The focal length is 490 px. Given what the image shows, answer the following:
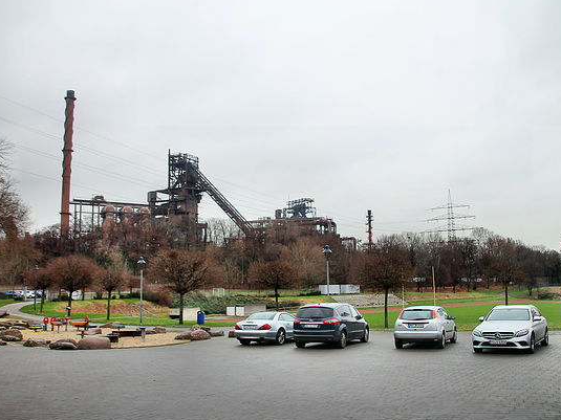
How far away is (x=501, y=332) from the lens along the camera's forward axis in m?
15.8

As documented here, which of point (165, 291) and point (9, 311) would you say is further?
point (165, 291)

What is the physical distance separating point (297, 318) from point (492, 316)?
278 inches

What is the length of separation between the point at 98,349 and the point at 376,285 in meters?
15.7

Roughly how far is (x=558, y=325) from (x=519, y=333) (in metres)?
13.1

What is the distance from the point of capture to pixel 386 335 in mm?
24175

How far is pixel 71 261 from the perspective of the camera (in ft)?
139

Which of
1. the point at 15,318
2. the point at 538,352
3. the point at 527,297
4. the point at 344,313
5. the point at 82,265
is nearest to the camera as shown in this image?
the point at 538,352

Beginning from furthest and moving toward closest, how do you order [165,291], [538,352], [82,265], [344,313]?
[165,291] → [82,265] → [344,313] → [538,352]

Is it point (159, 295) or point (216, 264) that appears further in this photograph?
point (159, 295)

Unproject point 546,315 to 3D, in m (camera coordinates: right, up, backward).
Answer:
(19.44, -7.74, -36.07)

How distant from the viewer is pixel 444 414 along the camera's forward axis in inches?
324

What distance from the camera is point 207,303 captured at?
5784 centimetres

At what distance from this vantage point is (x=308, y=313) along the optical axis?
19100 millimetres

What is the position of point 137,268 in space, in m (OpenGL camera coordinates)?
(-22.95, -9.47, -78.62)

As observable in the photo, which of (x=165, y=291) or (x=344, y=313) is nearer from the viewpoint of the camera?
(x=344, y=313)

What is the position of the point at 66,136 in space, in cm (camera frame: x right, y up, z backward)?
(-3328, 1140, -7599)

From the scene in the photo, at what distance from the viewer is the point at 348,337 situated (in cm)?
1954

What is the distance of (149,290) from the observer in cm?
5953

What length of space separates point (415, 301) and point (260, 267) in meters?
37.4

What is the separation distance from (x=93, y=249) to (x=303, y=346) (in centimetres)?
6316

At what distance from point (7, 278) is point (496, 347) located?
81.5m

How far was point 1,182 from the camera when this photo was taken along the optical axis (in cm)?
3461
